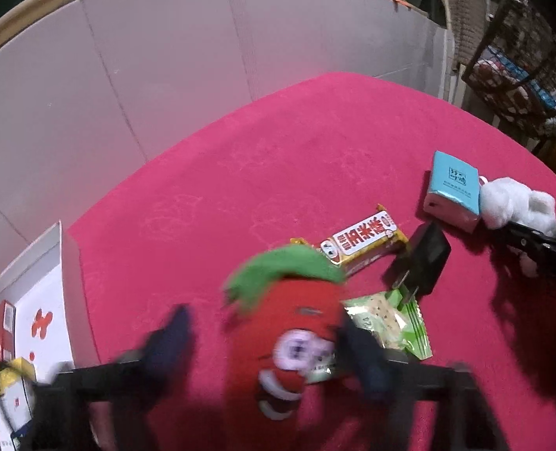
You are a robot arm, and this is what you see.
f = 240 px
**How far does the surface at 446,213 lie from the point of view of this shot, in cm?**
I'd say 16.0 centimeters.

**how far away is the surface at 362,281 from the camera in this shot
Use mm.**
That's 146 millimeters.

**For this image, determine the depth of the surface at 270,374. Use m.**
Its depth is about 0.079 meters.

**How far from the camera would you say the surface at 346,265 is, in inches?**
About 5.3 inches.

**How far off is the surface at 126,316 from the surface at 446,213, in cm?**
Just about 25.9 centimeters.

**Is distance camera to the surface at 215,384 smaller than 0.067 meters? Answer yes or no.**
no

